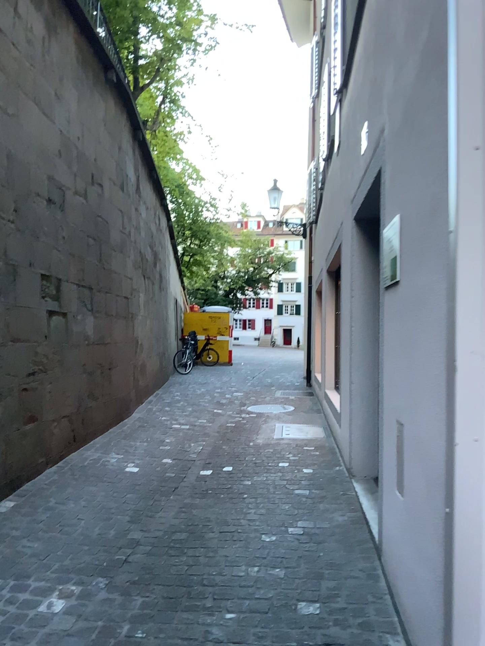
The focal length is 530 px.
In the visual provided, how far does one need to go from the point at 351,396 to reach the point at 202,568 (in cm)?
217

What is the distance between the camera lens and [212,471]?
14.5 feet

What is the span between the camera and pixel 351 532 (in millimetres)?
3152

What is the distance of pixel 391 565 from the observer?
7.85 feet

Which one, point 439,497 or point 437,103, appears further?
point 437,103

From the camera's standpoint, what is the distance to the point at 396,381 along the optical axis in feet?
7.61

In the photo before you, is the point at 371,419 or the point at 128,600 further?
the point at 371,419

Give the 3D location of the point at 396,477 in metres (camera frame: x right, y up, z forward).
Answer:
(0.67, -0.69, 2.30)

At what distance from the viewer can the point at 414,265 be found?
6.70 ft

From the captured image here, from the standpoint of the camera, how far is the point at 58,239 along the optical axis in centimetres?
497

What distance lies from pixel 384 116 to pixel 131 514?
282cm

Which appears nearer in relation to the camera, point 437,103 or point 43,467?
point 437,103

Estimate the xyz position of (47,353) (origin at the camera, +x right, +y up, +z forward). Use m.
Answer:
(-1.67, -0.32, 4.59)

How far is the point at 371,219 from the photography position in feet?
12.2

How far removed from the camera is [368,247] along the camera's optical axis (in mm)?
4027

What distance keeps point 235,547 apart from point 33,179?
10.8 feet

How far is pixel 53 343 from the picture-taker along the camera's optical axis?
186 inches

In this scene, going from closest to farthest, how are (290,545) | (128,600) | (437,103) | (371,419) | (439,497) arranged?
(439,497) → (437,103) → (128,600) → (290,545) → (371,419)

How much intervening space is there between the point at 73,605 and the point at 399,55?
2826 mm

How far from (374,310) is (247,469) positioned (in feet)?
5.59

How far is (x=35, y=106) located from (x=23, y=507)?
3.22 metres

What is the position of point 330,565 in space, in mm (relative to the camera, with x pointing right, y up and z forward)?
(460, -1283, 2744)

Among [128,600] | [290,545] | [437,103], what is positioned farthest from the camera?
[290,545]
